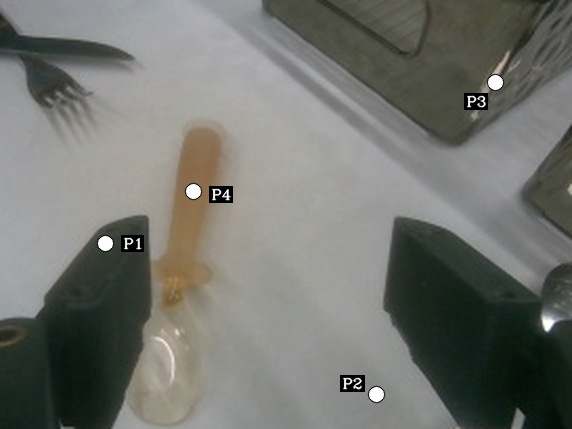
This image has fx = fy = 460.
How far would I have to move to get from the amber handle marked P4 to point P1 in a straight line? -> 10.7 centimetres
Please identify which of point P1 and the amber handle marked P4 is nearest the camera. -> point P1
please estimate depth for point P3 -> 19.8 centimetres
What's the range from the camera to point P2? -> 16.5 centimetres
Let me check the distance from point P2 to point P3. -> 13.3 centimetres
